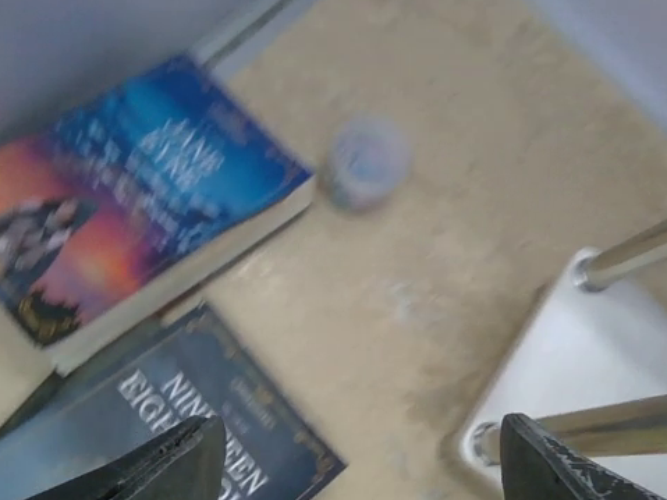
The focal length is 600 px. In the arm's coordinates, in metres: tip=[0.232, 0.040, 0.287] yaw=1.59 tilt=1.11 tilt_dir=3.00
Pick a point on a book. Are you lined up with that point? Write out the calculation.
Book: pixel (110, 209)
Spot straight below the gripper: (252, 460)
Error right in the picture: about -0.101 m
Error up in the picture: about 0.158 m
Picture right, in the arm's axes = (cos(yaw), sin(yaw)) = (cos(1.59), sin(1.59)) = (-0.019, 1.000)
Picture up, in the arm's axes = (-sin(yaw), cos(yaw)) = (-1.000, -0.019)
Move = error right * picture right + error up * picture up = -0.101 * (-0.019, 1.000) + 0.158 * (-1.000, -0.019) = (-0.156, -0.104) m
Goal = tip + move = (0.232, 0.040) + (-0.156, -0.104) = (0.076, -0.064) m
Length of the move = sqrt((-0.156)^2 + (-0.104)^2) = 0.187 m
Lined up (within 0.02 m)? 0.187 >= 0.02, so no
